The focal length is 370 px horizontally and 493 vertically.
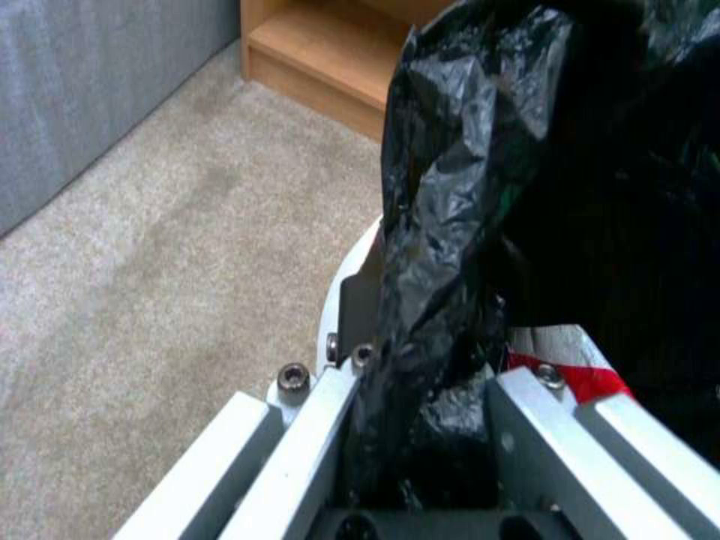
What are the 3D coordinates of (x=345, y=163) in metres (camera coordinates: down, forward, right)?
(-0.137, 0.633, -0.024)

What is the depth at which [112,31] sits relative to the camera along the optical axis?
490 mm

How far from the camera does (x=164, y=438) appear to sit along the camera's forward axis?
0.357 meters

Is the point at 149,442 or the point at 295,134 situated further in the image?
the point at 295,134

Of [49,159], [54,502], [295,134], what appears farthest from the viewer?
[295,134]

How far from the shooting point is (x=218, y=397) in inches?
15.29

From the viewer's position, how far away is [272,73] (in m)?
0.691

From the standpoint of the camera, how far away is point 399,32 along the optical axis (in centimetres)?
77.8

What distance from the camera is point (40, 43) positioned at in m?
0.408

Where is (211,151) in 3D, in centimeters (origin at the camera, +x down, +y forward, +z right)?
(-14.1, 58.5, -23.6)

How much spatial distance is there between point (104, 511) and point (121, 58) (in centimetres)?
44.4

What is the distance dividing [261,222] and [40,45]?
0.931ft

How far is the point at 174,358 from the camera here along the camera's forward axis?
15.77 inches

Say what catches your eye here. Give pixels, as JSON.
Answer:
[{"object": "crinkled black bag", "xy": [465, 187]}]

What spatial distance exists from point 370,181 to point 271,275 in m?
0.225

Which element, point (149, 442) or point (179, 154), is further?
point (179, 154)

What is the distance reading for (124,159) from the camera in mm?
538

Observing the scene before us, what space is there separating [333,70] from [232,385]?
0.452 m
